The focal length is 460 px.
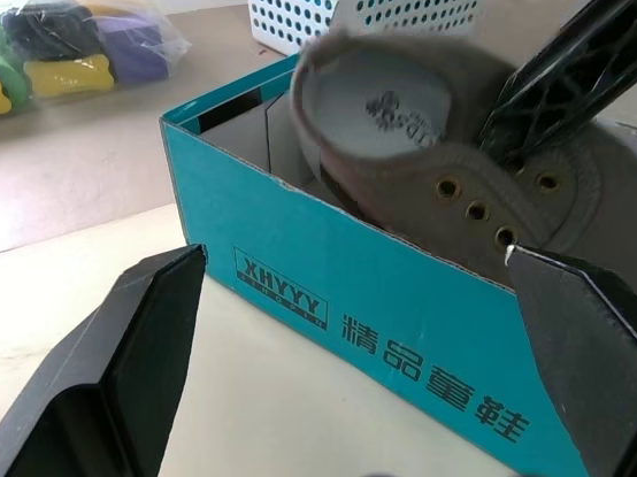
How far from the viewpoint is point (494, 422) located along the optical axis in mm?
169

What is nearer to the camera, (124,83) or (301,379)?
(301,379)

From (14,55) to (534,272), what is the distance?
0.414 m

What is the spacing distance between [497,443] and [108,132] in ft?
1.114

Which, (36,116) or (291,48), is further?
(291,48)

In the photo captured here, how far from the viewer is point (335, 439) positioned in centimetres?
18.5

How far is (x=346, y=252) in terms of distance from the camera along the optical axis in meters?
0.163

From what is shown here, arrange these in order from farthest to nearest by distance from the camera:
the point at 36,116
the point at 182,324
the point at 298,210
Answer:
the point at 36,116 → the point at 298,210 → the point at 182,324

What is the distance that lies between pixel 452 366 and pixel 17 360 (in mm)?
187

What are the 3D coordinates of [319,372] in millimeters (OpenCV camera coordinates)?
(0, 61, 206)

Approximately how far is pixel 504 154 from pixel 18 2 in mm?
400

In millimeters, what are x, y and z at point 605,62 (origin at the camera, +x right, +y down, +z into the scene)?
(87, -54, 136)

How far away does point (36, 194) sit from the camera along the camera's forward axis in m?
0.291

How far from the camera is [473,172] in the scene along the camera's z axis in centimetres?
14.7

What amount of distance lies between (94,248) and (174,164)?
96 millimetres

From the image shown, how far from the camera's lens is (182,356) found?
0.085 meters

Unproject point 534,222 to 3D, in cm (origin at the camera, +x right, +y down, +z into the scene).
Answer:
(7.1, -0.5, 14.7)

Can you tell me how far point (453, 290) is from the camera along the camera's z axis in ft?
0.464

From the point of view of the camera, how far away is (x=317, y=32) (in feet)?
1.379

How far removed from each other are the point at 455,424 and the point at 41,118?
37.9 cm

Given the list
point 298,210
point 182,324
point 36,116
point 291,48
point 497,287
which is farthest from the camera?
point 291,48

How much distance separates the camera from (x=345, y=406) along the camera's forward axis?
19.5 cm

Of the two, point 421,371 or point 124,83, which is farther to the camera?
point 124,83
